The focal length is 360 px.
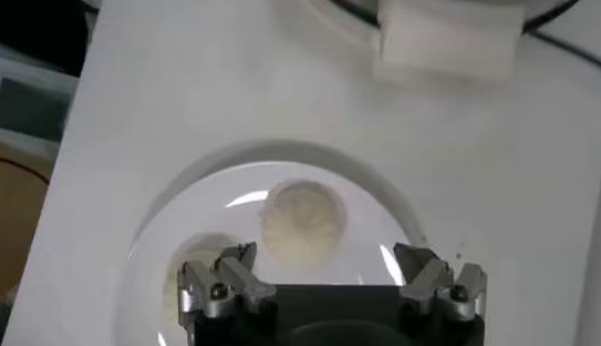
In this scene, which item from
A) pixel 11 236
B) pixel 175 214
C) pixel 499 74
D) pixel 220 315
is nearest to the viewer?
pixel 220 315

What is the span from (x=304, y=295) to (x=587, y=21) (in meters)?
0.476

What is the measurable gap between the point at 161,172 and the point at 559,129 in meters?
0.445

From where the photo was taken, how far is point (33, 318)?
14.85 inches

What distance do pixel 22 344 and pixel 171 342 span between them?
0.489 ft

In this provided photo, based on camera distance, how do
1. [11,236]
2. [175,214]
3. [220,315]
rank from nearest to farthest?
1. [220,315]
2. [175,214]
3. [11,236]

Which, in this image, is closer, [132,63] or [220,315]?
[220,315]

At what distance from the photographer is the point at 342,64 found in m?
0.396

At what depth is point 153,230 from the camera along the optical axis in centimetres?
36.2

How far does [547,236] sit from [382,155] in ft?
0.678

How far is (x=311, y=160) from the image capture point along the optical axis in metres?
0.392

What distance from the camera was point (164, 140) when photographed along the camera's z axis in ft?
1.271

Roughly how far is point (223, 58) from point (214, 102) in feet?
0.162

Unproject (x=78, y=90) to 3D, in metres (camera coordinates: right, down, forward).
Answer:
(-0.237, -0.088, 0.388)

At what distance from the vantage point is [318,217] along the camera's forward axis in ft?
1.232

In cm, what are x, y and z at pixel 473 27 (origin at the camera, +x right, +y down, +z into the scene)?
(9.7, -8.1, 19.8)

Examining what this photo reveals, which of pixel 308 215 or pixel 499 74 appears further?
pixel 308 215

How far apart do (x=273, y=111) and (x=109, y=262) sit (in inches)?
9.18

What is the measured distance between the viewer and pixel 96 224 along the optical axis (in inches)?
15.06

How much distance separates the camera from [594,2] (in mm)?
410

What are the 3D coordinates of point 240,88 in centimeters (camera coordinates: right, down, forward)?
(-6.5, -9.2, 39.2)

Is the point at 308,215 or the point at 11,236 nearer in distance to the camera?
the point at 308,215

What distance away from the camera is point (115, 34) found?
1.278 ft
